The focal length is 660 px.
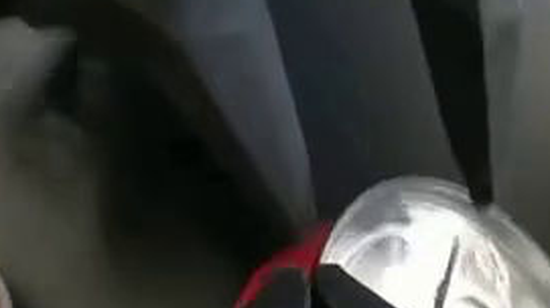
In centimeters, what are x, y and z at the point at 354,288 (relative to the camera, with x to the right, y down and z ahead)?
(1.1, 1.9, 9.3)

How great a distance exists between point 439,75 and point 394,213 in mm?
33

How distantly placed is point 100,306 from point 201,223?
0.119 ft

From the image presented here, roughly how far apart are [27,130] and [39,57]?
2.7 cm

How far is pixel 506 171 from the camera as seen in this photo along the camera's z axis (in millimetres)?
207

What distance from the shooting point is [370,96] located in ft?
0.703

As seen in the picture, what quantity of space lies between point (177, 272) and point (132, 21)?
2.80 inches

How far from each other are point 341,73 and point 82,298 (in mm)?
107

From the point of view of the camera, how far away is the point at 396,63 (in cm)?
22.2

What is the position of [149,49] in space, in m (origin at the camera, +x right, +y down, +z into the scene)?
(-0.028, -0.023, 0.148)

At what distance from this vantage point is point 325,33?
225 mm

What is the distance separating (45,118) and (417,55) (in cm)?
12.2

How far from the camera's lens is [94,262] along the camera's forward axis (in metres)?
0.178

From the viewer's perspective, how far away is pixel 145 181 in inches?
7.53

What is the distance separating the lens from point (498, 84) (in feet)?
0.408

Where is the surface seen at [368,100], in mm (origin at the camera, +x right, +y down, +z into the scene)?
(30, -17, 214)

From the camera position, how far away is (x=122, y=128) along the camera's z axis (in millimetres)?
199

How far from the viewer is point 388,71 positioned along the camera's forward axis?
22.0cm
